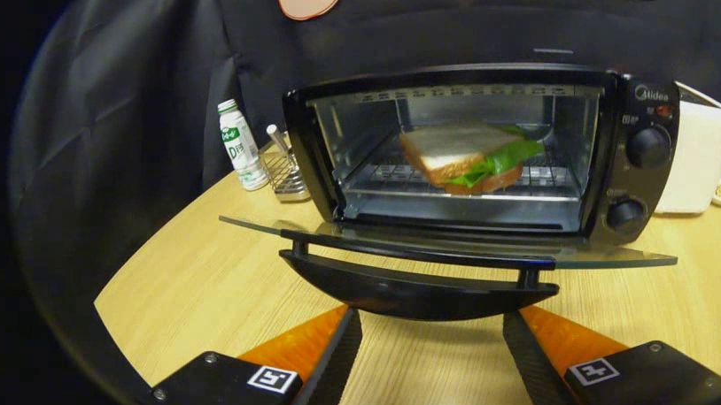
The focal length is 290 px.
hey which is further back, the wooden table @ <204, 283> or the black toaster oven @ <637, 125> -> wooden table
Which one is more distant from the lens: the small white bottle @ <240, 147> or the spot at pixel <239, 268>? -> small white bottle @ <240, 147>
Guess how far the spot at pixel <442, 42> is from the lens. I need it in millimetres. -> 522
